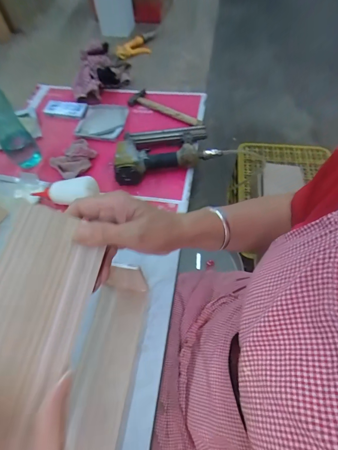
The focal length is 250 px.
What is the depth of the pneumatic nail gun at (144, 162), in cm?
62.2
